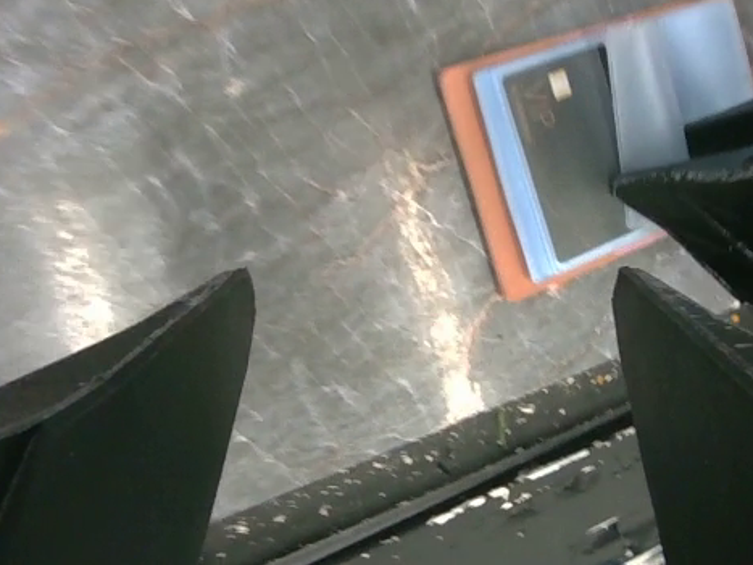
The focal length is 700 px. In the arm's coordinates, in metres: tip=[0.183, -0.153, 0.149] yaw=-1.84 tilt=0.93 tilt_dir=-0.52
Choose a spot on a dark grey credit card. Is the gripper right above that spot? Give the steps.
Dark grey credit card: pixel (560, 91)
Spot straight below the gripper: (323, 249)
Offset right in the picture ≈ 0.105 m
Offset up in the picture ≈ 0.068 m
Picture right, in the arm's axes = (cos(yaw), sin(yaw)) = (cos(-1.84), sin(-1.84)) = (-0.266, -0.964)
Picture up, in the arm's axes = (-sin(yaw), cos(yaw)) = (0.964, -0.266)
Move = offset right × picture right + offset up × picture up = 0.105 × (-0.266, -0.964) + 0.068 × (0.964, -0.266) = (0.038, -0.119) m
Target = tip + move = (0.183, -0.153) + (0.038, -0.119) = (0.221, -0.272) m
Length of the move = √(0.038² + (-0.119)²) = 0.125 m
Lined up (within 0.02 m)? 0.125 ≥ 0.02, so no
